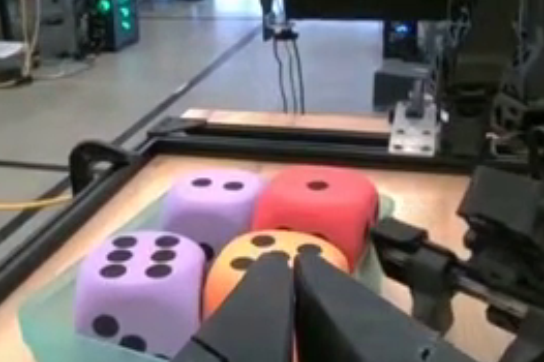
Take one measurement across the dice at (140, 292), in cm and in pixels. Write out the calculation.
Actual size ≈ 7.5 cm
Endpoints: (75, 287), (198, 297)
Size in the image = √((198 - 75)² + (297 - 287)²) = 123 px
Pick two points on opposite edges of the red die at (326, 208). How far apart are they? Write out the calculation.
Actual size ≈ 7.7 cm
Endpoints: (268, 187), (371, 225)
Size in the image = √((371 - 268)² + (225 - 187)²) = 110 px
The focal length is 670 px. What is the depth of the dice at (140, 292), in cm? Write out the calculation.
Depth = focal length · actual size / size in the image = 670 · 7.5 / 123 = 40.9 cm
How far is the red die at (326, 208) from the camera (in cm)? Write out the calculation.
Depth = focal length · actual size / size in the image = 670 · 7.7 / 110 = 46.9 cm
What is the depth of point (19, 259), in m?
0.562
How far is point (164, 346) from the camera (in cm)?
40.5
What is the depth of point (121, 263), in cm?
42.0
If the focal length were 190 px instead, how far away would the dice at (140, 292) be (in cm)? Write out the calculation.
Depth = focal length · actual size / size in the image = 190 · 7.5 / 123 = 11.6 cm
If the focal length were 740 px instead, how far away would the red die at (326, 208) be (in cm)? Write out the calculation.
Depth = focal length · actual size / size in the image = 740 · 7.7 / 110 = 51.8 cm
